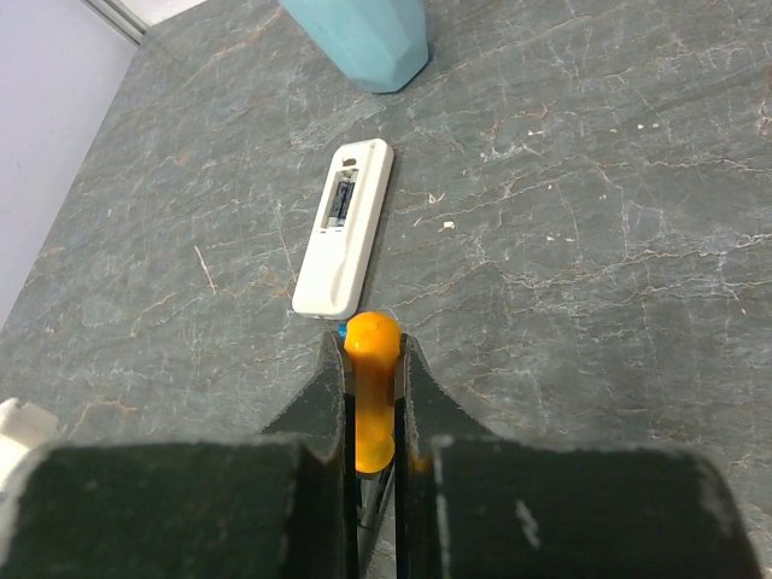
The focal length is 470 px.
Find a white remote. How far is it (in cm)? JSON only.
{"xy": [333, 268], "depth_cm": 30.5}
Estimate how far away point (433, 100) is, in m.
0.342
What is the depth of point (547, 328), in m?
0.240
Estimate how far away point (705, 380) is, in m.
0.198
